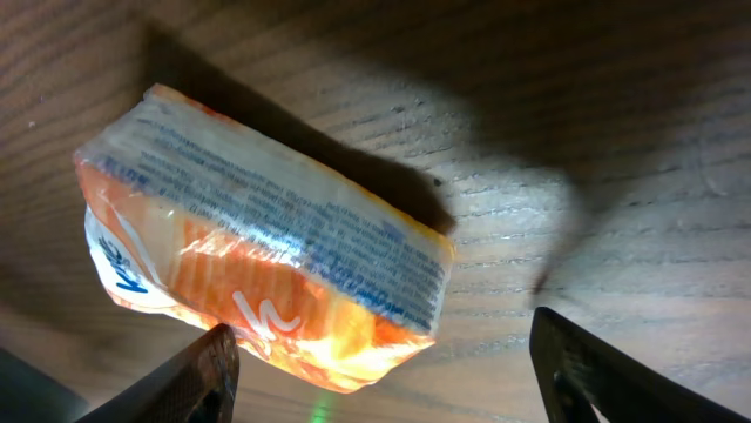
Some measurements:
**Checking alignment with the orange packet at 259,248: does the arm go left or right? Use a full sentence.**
Measured against the claw, the orange packet at 259,248 lies left.

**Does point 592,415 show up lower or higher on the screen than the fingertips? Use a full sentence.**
In the 2D image, point 592,415 appears lower than the fingertips.

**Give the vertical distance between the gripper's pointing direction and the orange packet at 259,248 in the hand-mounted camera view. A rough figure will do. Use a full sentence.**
The TCP, moving up or down in the tool frame to center on the orange packet at 259,248, needs to go 35 millimeters up.

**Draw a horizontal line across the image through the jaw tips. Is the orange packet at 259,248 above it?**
Yes.

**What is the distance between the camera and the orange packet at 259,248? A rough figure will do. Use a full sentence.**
The orange packet at 259,248 appears at a camera distance of 71 millimeters.

